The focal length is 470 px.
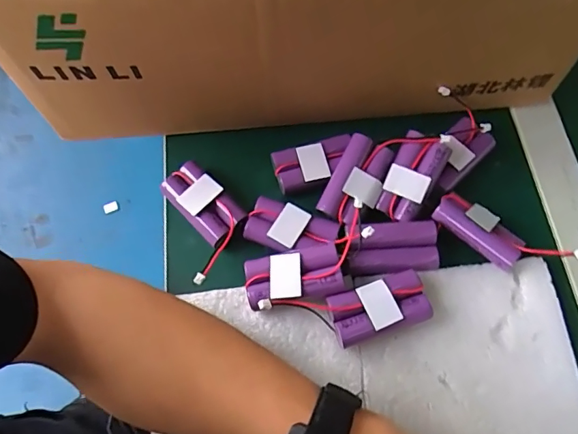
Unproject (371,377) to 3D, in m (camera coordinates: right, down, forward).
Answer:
(0.055, 0.106, 0.309)

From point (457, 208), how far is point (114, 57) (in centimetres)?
25.6

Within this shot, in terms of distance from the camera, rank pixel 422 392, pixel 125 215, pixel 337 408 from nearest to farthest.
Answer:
1. pixel 337 408
2. pixel 422 392
3. pixel 125 215

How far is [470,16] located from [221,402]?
0.270 m

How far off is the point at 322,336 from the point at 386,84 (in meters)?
0.192

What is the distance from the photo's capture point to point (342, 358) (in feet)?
1.021

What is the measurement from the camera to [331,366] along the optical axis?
0.310 meters

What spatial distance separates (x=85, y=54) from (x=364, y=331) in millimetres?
246

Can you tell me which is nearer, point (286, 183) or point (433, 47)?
point (433, 47)

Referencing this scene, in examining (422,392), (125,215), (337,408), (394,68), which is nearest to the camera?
(337,408)

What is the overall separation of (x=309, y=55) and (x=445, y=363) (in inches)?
8.92

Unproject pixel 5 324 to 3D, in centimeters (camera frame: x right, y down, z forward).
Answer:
(-14.6, 5.5, 24.7)

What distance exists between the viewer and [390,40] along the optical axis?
0.307 meters

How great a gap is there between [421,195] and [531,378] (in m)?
0.143

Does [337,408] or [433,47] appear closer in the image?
[337,408]

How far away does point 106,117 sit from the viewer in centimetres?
35.5

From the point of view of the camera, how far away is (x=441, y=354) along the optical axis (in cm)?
31.3

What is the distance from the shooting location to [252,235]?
346 millimetres

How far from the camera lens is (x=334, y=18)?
0.279 m

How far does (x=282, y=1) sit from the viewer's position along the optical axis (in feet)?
0.842

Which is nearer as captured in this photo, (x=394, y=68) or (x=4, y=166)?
(x=394, y=68)

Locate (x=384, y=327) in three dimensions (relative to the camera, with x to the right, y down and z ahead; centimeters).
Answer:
(6.2, 7.1, 30.1)

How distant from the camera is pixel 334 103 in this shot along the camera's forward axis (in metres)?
0.371
